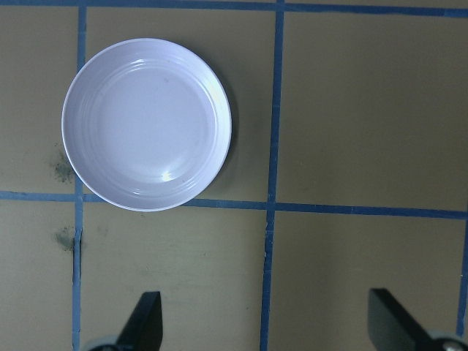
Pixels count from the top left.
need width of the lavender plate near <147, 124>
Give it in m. 0.200 m
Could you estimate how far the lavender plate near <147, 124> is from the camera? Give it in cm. 41.5 cm
